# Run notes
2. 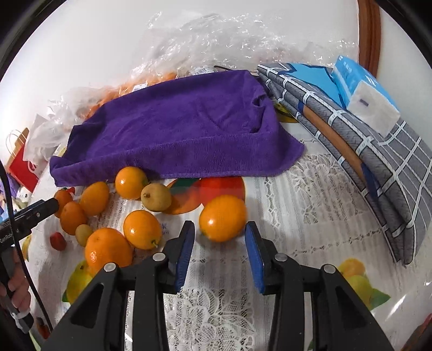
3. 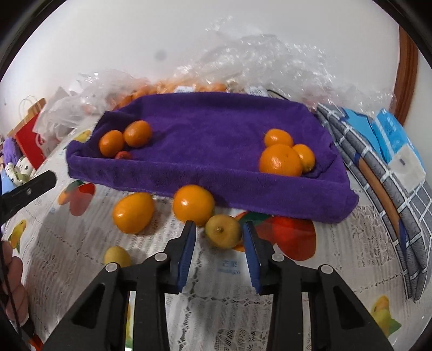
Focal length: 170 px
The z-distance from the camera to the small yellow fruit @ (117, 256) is four inches.
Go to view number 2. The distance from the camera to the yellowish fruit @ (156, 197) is five inches.
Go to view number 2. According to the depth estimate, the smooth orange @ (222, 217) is four inches from the camera.
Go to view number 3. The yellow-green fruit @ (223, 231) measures one inch across.
